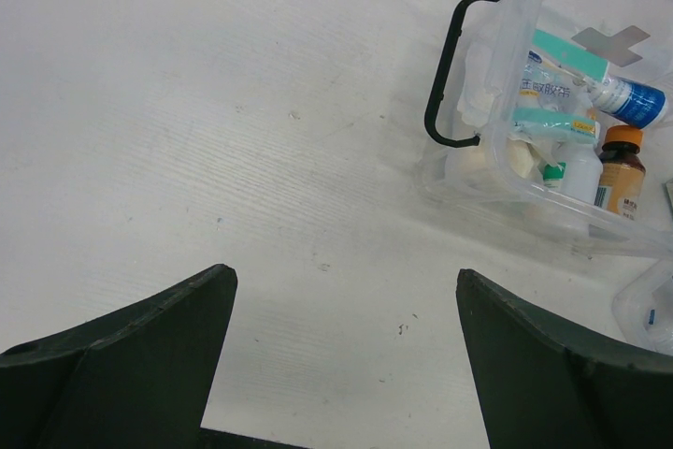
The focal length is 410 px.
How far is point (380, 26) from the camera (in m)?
0.33
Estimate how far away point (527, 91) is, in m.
0.30
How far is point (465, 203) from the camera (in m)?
0.35
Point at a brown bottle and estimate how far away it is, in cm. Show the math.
Location: (622, 177)
Endpoints: (603, 169), (644, 174)
Size in pixels = sqrt((644 - 603)^2 + (174 - 169)^2) = 41 px
Physical size: about 3.5 cm
Distance from the camera = focal length * physical size / size in pixels = 410 * 3.5 / 41 = 35.0 cm
